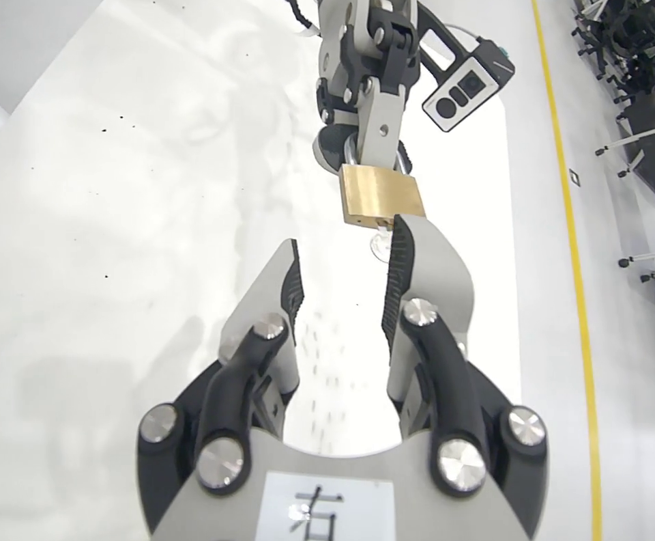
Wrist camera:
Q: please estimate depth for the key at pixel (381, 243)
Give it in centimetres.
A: Close to 36.8 cm.
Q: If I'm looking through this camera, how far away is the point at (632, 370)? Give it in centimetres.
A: I'd estimate 190.4 cm.
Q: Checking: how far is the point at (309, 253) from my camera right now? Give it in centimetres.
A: It's roughly 33.1 cm from the lens.
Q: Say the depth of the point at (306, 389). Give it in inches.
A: Somewhere near 11.7 in.
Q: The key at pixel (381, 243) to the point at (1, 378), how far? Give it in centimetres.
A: I'd say 34.5 cm.
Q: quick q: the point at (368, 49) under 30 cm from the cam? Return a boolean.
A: true
